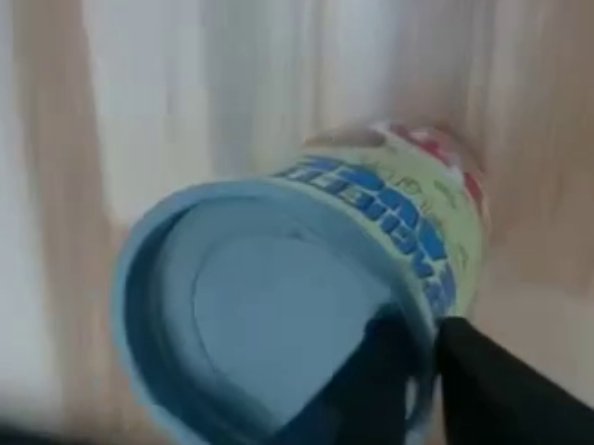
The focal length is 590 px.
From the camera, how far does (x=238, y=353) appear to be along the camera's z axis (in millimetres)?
126

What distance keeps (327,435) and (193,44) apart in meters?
0.15

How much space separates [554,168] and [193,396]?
0.11 m

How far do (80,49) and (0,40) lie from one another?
33mm

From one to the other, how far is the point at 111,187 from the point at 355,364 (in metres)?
0.15

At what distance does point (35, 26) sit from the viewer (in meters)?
0.21

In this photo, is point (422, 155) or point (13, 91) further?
point (13, 91)

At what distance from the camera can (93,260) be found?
22.7 centimetres

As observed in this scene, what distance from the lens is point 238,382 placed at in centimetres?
12.8

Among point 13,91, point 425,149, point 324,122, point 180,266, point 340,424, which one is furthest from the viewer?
point 13,91

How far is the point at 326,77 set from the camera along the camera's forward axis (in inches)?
6.86

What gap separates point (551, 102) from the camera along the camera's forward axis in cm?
15.2

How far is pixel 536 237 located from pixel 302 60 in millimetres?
85

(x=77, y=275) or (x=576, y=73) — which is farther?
(x=77, y=275)

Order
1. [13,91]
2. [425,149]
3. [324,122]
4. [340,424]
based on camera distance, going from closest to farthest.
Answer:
[340,424], [425,149], [324,122], [13,91]

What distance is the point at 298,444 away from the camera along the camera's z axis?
0.06 metres

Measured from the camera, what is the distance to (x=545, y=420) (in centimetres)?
6.4

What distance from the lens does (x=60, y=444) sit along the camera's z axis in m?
0.26

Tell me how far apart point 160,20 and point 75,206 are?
7.6 cm

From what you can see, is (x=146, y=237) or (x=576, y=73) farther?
(x=576, y=73)

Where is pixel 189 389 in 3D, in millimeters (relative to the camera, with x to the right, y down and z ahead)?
(-23, 37, 132)

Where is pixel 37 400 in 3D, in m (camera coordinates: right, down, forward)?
(-0.110, 0.076, 0.261)

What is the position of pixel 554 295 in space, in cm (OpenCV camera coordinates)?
(7.6, 2.1, 16.4)
